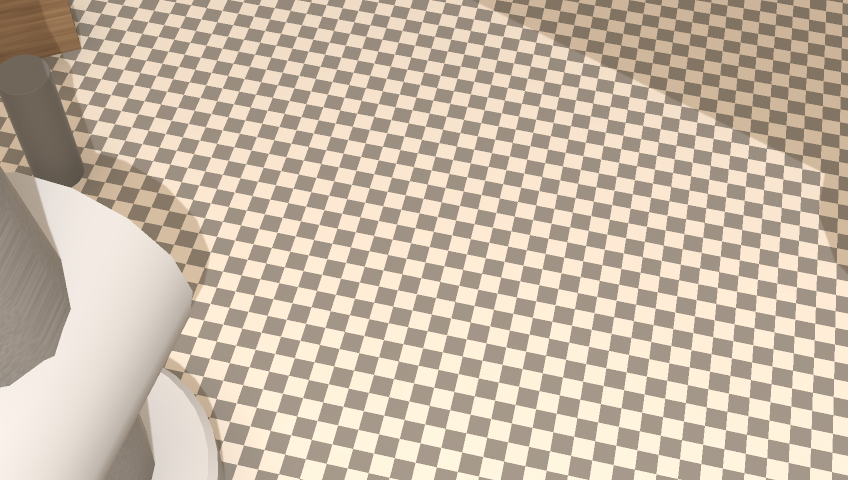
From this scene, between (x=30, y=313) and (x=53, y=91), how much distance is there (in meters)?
0.256

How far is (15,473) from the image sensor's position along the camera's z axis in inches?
15.43

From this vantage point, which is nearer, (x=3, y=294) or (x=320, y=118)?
(x=3, y=294)

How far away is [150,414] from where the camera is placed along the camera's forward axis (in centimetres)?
55.2

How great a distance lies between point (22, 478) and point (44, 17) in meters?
0.402

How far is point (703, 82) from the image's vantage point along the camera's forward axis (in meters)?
0.730

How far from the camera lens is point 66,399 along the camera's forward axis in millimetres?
411

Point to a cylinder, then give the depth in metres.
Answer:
[40, 120], 0.620 metres

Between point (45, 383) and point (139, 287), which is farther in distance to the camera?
point (139, 287)

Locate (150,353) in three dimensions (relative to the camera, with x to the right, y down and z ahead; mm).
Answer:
(-107, 44, 450)

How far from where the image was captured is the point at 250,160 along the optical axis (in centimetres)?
68.6

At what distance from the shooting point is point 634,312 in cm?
63.2

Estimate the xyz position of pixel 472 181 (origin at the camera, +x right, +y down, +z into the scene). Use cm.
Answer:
(2.9, -3.5, 68.1)

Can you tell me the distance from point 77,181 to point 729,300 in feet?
1.244

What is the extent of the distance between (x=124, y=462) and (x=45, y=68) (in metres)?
0.235

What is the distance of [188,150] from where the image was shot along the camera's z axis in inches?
27.13

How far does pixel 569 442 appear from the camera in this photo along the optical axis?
1.925 ft

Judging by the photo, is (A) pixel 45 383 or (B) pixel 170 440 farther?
(B) pixel 170 440
